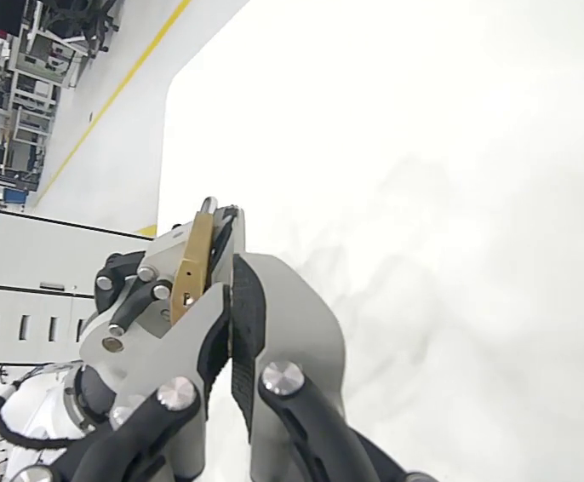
**Question:** The point at column 490, row 219 and the lock at column 192, row 263: which one is nearer to the camera?
**Answer:** lock at column 192, row 263

**Question:** The point at column 228, row 404 and the point at column 477, row 83: which one is nearer to the camera?
**Answer:** point at column 477, row 83

**Question:** The point at column 512, row 365 and the point at column 71, row 350: which one is nearer to the camera?
**Answer:** point at column 512, row 365

**Question:** The point at column 61, row 408 and the point at column 147, row 51: which one is nearer to the camera?
**Answer:** point at column 61, row 408

**Question:** How far off is the lock at column 192, row 263 from the point at column 490, row 219 in cm?
**Answer:** 16.8

**Question:** How far are the point at column 512, row 365 and the point at column 147, row 51 from each other in cm?
**Answer:** 346.7

